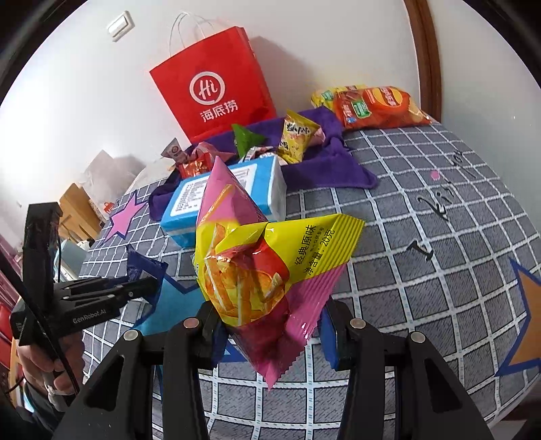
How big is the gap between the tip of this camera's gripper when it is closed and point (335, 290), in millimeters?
74

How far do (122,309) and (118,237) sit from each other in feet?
0.724

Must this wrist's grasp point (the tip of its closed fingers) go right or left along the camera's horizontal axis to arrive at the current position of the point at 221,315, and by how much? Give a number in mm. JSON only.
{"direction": "left", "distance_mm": 23}

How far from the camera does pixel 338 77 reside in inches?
17.08

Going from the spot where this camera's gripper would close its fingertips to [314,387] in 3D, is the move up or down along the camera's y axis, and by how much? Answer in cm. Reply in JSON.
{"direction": "down", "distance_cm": 8.8}

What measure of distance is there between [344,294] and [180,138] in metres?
0.651

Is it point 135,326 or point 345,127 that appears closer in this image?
point 135,326

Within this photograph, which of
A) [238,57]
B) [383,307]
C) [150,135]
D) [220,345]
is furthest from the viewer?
[150,135]

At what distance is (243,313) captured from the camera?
0.078 metres

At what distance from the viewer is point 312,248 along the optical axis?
0.079m

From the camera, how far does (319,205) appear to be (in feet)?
0.824

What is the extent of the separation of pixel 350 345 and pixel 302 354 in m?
0.098

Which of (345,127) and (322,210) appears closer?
(322,210)

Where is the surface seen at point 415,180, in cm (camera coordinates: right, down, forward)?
(18.7, -6.6, 22.5)

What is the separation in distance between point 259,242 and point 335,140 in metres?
0.263

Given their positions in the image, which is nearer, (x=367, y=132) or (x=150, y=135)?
(x=367, y=132)

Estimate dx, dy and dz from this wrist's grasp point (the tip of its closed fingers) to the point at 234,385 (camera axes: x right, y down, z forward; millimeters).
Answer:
(-36, 99, 14)

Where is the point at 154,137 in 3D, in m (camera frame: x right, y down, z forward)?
(-0.406, -0.312, 0.565)

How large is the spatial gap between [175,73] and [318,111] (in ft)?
1.086

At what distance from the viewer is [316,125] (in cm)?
31.6

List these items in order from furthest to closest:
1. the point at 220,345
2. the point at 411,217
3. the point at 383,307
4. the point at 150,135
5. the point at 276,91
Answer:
the point at 150,135
the point at 276,91
the point at 411,217
the point at 383,307
the point at 220,345

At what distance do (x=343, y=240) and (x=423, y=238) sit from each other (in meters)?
0.156

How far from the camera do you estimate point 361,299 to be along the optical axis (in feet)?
0.534

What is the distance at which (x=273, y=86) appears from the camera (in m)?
0.465

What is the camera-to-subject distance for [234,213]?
0.280 feet

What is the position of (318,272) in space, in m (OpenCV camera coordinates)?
(0.018, 0.017, 0.083)

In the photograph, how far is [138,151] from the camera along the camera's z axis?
0.597 meters
